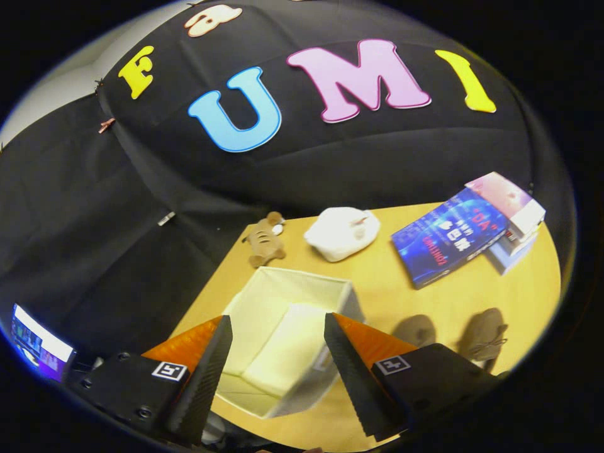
Question: How far is the open storage box at <289, 327> from me, looking through this camera?
a. 79cm
b. 41cm
Answer: b

Question: How far is pixel <318, 88> from me, looking through this camera?
a. 47cm
b. 228cm
c. 104cm
d. 500cm
Answer: a

Question: How far is pixel <311, 116> from me, looking through this camera?
a. 117cm
b. 55cm
c. 80cm
Answer: b

Question: How far is pixel <198, 169> from me, looking through this camera?
a. 116cm
b. 53cm
c. 78cm
Answer: c

